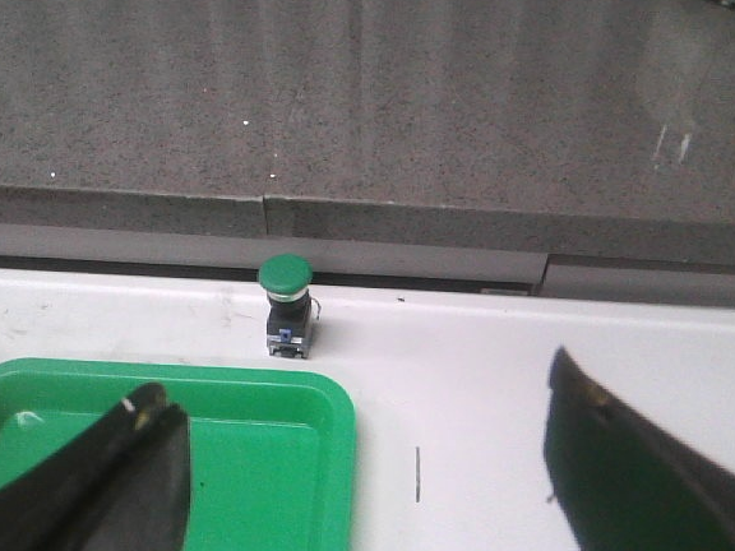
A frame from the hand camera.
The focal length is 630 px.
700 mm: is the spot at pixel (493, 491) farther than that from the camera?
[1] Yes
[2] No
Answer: 2
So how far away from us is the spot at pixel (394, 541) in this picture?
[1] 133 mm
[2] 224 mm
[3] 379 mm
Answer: 3
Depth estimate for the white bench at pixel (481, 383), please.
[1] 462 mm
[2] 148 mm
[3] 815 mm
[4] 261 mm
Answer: 1
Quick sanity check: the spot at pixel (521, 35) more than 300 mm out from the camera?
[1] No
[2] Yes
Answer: 2
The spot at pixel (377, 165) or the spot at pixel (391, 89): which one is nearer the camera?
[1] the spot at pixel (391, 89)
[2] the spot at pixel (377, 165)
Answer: 2
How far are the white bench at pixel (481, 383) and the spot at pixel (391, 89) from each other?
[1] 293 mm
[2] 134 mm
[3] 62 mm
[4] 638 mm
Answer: 1
